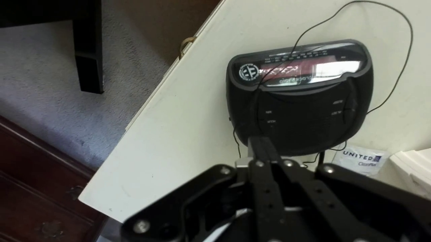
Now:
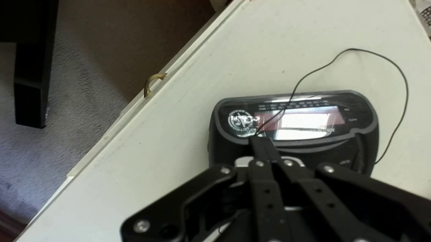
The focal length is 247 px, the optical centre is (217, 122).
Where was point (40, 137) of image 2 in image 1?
[100, 101]
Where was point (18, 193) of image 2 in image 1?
[89, 149]
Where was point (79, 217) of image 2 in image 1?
[138, 151]
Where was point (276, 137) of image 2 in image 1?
[276, 84]
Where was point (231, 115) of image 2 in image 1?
[241, 68]
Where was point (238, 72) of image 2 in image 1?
[248, 31]
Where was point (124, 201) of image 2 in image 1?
[168, 140]
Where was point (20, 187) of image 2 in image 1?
[90, 143]
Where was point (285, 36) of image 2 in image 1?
out of view
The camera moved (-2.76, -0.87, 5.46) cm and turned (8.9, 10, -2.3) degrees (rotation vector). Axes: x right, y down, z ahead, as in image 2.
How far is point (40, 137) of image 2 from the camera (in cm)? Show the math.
Match in image 1: (100, 101)
Lens distortion: small
Without the rotation = (100, 101) rotated by (-8.9, -10, 2.3) degrees = (43, 133)
Disparity in y = 133 - 137 = -4 px, too small to triangulate
Estimated depth ≈ 85.2 cm
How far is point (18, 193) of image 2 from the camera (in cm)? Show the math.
Match in image 1: (89, 149)
Lens distortion: small
Without the rotation = (89, 149) rotated by (-8.9, -10, 2.3) degrees = (21, 188)
Disparity in y = 188 - 193 = -5 px, too small to triangulate
Estimated depth ≈ 90.7 cm
